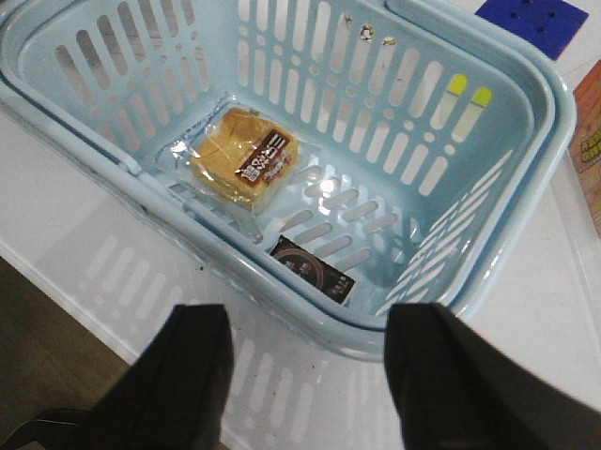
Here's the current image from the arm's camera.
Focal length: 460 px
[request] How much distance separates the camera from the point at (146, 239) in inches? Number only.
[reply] 16.3
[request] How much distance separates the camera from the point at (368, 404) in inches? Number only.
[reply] 14.3
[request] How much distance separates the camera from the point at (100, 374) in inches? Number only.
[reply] 43.9
